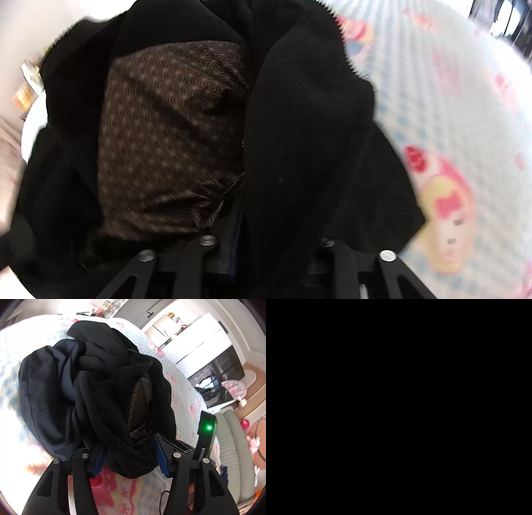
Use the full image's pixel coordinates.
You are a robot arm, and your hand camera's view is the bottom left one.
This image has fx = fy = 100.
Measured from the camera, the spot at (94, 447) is 8.7 cm away.
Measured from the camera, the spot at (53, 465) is 5.3 cm away.
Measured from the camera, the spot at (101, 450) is 8.4 cm away.
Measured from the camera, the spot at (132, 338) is 65.6 cm away.
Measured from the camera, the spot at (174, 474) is 6.1 cm away.
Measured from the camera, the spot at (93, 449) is 8.3 cm away.
